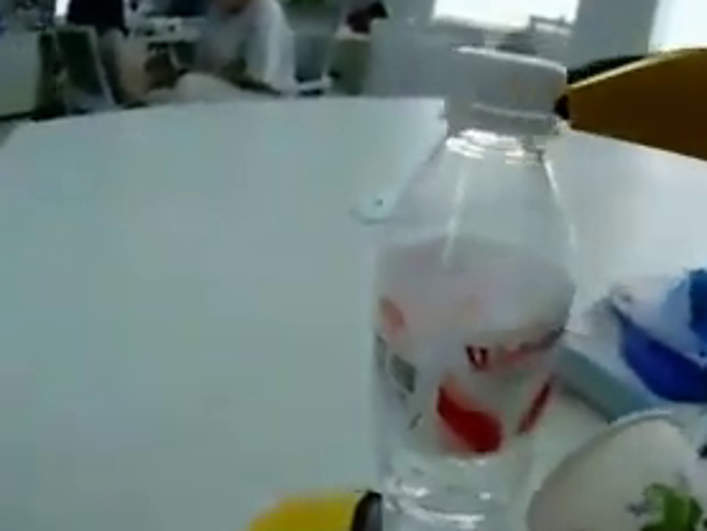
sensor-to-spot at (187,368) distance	29.6 cm
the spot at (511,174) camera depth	13.1 cm
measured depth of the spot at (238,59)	204.2 cm
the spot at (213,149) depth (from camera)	67.5 cm
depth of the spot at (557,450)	23.7 cm
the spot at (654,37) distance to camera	246.2 cm
